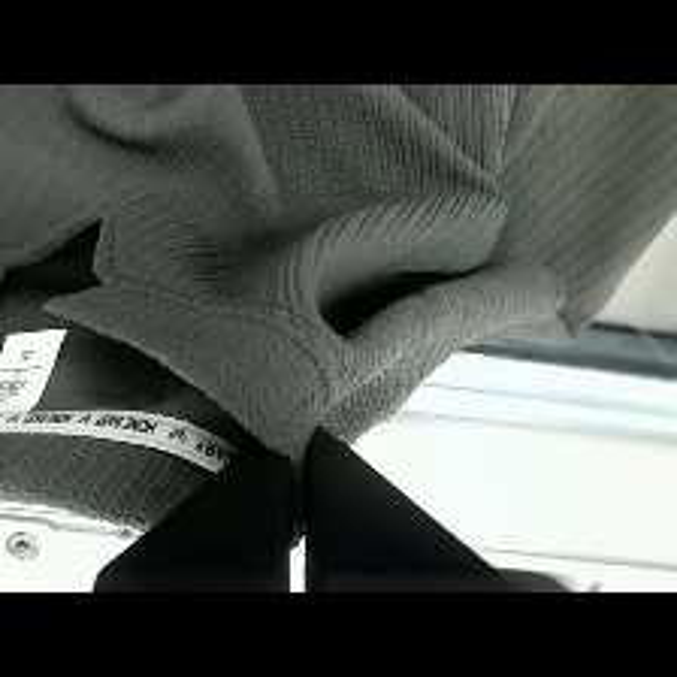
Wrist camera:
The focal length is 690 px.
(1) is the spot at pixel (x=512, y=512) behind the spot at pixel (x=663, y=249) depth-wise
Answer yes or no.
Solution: Yes.
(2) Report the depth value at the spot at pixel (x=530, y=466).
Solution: About 387 mm.
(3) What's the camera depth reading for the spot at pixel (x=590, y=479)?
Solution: About 390 mm.
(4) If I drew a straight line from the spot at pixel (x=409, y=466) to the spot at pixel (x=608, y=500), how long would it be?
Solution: About 118 mm.
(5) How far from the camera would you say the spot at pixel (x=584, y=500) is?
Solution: About 396 mm.
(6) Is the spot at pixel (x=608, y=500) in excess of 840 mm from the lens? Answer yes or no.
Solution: No.
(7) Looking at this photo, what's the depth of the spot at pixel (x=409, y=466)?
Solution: About 385 mm.
